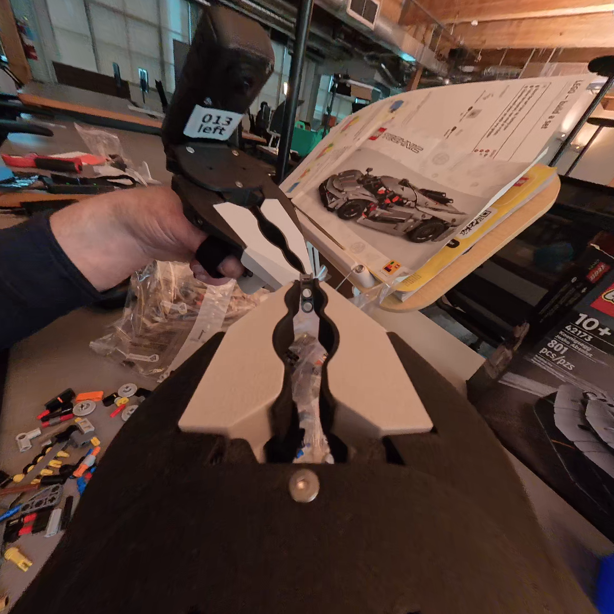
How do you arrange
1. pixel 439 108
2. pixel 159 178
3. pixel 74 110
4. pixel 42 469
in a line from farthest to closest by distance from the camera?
1. pixel 74 110
2. pixel 159 178
3. pixel 439 108
4. pixel 42 469

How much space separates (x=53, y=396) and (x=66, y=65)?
22.208 feet

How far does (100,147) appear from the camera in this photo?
0.827 meters

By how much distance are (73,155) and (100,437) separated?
100.6 centimetres

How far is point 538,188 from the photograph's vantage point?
0.841ft

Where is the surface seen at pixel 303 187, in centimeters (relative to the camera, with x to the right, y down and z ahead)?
(-0.7, -20.3, 43.9)

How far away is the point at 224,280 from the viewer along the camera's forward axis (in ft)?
0.849

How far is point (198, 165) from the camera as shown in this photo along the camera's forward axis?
0.623ft

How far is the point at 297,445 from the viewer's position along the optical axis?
287mm

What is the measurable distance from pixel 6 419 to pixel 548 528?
585 millimetres

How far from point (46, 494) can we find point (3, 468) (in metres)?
0.053

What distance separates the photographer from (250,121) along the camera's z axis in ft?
13.514

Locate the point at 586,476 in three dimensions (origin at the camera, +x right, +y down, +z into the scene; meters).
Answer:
(0.326, 0.198, 0.301)

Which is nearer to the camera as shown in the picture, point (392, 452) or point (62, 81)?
point (392, 452)

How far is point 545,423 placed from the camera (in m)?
0.324

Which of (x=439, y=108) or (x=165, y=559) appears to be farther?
(x=439, y=108)

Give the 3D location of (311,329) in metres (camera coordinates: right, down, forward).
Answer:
(0.008, 0.039, 0.438)

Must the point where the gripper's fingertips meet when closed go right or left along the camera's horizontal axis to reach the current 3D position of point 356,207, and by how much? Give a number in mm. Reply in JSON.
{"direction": "right", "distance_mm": 67}

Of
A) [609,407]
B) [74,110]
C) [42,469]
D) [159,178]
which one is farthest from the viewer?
[74,110]

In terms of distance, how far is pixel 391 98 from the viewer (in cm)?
49.4

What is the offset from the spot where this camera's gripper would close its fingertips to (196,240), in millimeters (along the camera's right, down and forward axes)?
(-91, -40, 59)

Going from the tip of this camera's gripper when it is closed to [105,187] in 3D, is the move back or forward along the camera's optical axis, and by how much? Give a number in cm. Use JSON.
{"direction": "forward", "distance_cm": 50.2}

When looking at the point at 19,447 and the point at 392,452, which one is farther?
the point at 19,447

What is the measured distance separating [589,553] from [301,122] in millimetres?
3856

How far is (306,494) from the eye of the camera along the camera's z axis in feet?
0.174

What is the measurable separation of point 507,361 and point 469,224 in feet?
0.698

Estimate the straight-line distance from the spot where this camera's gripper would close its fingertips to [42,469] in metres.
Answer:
0.293
